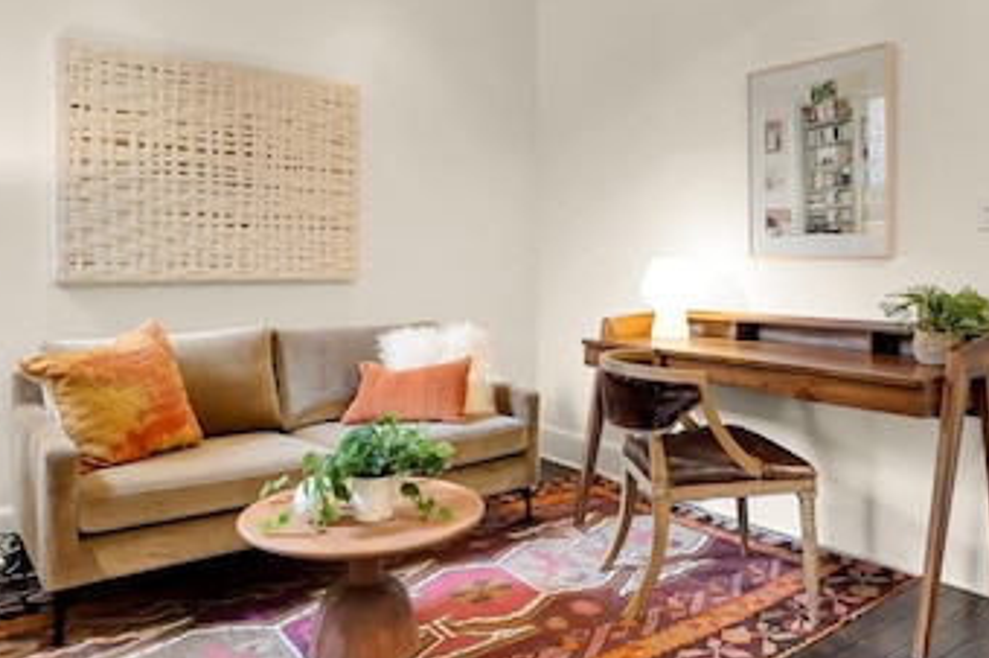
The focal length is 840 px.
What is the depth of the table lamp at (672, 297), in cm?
358.6
